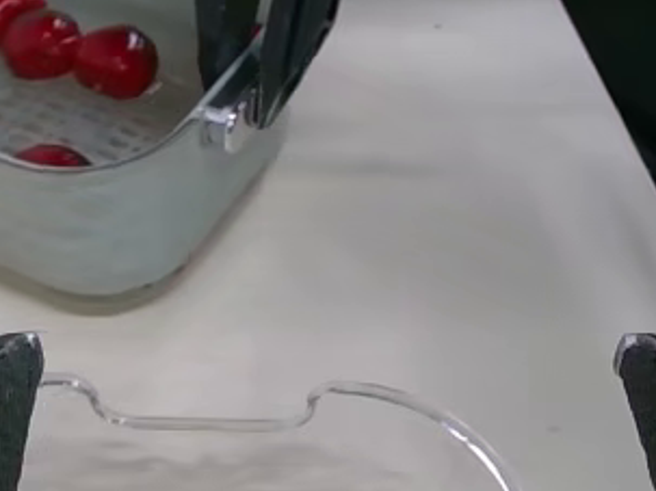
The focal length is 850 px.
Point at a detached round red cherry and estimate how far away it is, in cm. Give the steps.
Location: (117, 59)
Opposite edges: (76, 62), (156, 62)
Size in the image = 156 - 76 = 80 px
Physical size: about 3.1 cm
Distance = focal length * physical size / size in the image = 850 * 3.1 / 80 = 32.9 cm
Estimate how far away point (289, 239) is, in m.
0.333
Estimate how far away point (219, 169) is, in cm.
28.9
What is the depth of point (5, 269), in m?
0.319
